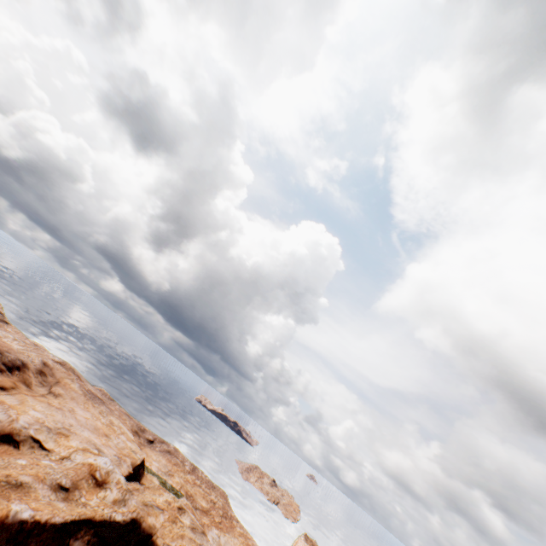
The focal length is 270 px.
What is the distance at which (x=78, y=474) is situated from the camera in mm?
19672

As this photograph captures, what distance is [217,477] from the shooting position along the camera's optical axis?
248 feet

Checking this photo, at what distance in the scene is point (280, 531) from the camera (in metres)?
73.1

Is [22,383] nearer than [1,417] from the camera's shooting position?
No

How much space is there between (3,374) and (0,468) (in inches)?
363

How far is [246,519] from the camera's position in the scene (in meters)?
64.2

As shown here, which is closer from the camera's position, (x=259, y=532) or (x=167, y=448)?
(x=167, y=448)

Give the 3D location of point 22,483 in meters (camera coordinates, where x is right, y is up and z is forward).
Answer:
(-15.03, -12.63, 16.39)

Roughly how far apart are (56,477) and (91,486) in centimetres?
265

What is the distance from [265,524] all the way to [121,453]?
63.6 m

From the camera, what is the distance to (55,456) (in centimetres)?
2078

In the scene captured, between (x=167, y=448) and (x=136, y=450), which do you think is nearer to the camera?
(x=136, y=450)

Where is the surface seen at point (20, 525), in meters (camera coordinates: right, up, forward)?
(-13.45, -13.45, 14.52)

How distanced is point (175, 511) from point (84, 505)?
27.9ft

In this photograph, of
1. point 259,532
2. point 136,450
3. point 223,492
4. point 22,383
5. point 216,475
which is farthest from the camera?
point 216,475

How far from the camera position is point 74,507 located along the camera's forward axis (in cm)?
1734

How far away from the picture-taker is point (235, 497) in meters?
71.8

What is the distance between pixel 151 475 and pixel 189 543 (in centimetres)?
1478

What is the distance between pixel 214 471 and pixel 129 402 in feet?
104

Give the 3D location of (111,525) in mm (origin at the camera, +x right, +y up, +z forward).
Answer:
(-10761, -16837, 18172)

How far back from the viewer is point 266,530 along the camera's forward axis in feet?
220

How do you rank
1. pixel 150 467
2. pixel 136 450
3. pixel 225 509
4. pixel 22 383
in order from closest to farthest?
1. pixel 22 383
2. pixel 136 450
3. pixel 150 467
4. pixel 225 509

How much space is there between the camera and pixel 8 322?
33.8 metres
